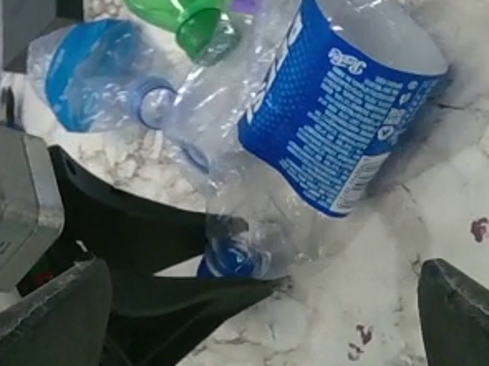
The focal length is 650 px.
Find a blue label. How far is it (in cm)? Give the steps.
Location: (332, 110)
Endpoints: (270, 71), (391, 149)
Size in the image = √((391 - 270)² + (149 - 71)²) = 144 px
Actual size ≈ 5.8 cm
Depth = focal length × actual size / size in the image = 650 × 5.8 / 144 = 26.2 cm
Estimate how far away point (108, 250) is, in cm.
31.3
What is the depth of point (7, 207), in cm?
19.3
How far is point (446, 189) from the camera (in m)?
0.262
